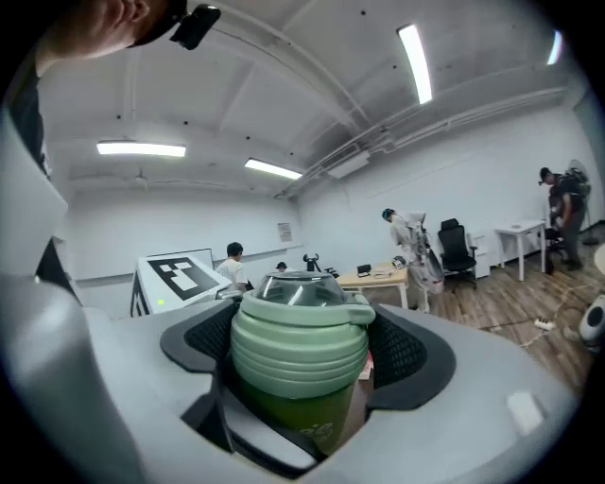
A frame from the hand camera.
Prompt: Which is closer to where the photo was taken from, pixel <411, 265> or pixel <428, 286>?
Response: Pixel <411, 265>.

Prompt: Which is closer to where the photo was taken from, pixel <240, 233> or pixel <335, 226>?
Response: Pixel <240, 233>.

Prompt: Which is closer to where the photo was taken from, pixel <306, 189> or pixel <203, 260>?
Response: Pixel <203, 260>.

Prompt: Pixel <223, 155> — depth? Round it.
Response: Approx. 8 ft.

